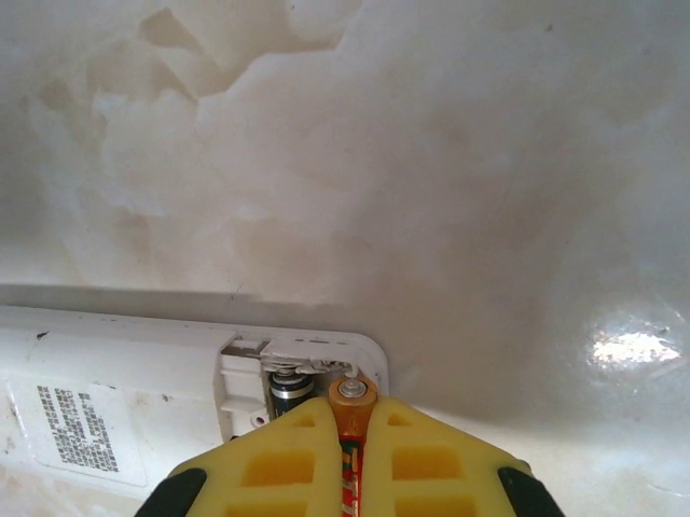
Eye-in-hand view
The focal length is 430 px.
How far is pixel column 230, row 39 from where the picture was taken? Measure in inches. No need to be exact. Return JSON.
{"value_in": 3}
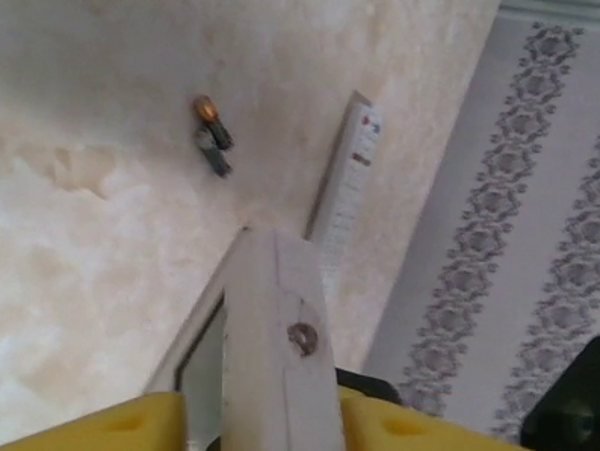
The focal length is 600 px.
How far is pixel column 38, row 283 from where the picture was taken? Measure in inches. No need to be exact. Return JSON.
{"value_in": 11}
